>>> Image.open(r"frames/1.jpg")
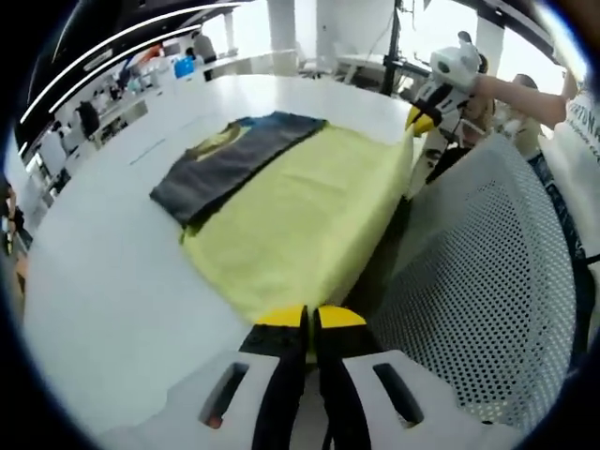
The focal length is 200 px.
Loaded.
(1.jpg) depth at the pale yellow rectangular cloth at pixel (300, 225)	23 centimeters
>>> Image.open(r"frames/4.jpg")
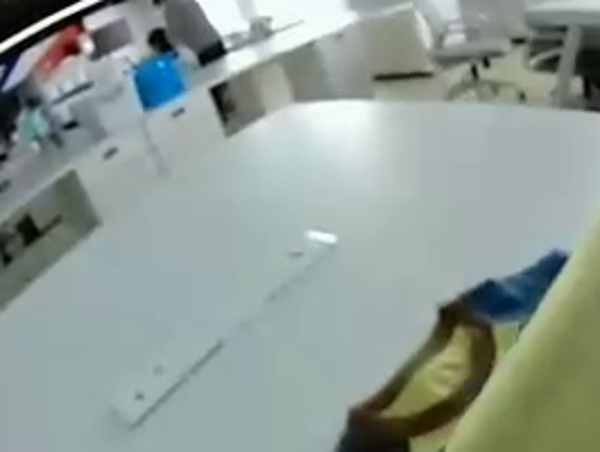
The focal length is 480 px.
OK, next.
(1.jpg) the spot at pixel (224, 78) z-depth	86 centimeters
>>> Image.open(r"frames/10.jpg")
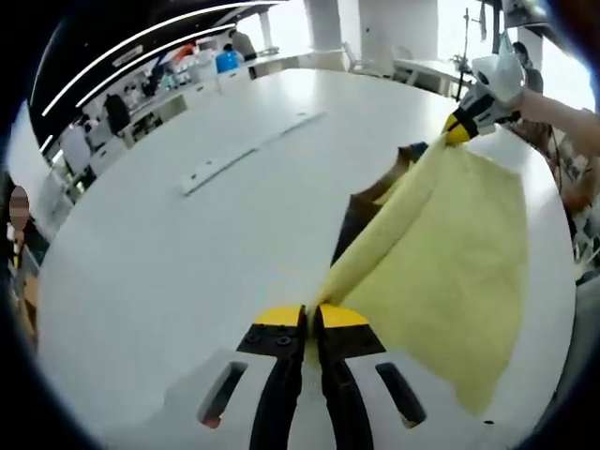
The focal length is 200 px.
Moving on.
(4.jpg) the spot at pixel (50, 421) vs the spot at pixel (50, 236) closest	the spot at pixel (50, 421)
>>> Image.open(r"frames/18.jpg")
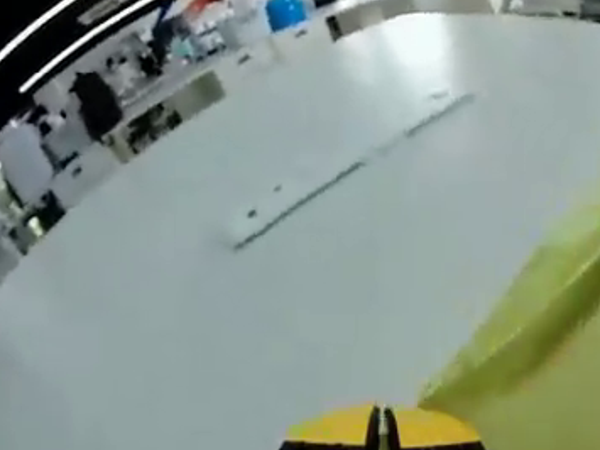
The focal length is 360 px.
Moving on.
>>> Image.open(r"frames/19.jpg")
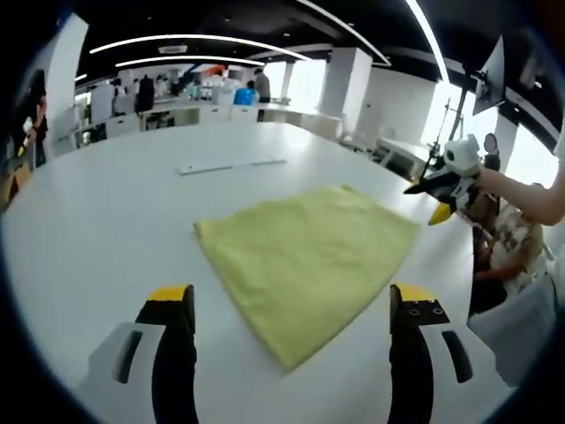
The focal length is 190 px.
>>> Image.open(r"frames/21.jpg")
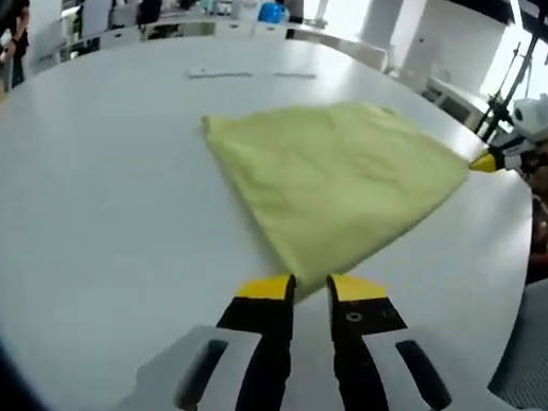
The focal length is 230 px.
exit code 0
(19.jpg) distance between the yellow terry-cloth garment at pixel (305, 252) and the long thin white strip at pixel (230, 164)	31 centimeters
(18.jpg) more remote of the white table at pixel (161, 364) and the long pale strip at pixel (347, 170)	the long pale strip
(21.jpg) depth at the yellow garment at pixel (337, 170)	22 centimeters
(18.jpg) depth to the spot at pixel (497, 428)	10 centimeters
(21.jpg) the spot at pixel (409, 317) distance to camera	12 centimeters
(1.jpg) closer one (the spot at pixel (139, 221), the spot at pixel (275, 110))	the spot at pixel (139, 221)
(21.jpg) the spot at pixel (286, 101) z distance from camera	33 centimeters
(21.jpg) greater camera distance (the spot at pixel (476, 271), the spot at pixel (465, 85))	the spot at pixel (465, 85)
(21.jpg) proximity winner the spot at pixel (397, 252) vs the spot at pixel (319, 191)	the spot at pixel (397, 252)
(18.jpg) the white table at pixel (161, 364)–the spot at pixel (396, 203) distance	20 centimeters
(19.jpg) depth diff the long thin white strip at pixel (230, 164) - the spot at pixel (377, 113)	-358 centimeters
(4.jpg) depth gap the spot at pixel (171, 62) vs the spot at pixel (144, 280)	184 centimeters
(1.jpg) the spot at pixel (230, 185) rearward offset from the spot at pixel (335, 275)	14 centimeters
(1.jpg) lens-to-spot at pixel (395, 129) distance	39 centimeters
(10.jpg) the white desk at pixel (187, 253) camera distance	18 centimeters
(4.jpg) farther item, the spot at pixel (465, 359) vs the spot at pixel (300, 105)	the spot at pixel (300, 105)
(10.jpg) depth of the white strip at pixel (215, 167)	27 centimeters
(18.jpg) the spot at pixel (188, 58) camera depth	486 centimeters
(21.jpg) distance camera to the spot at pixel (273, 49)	63 centimeters
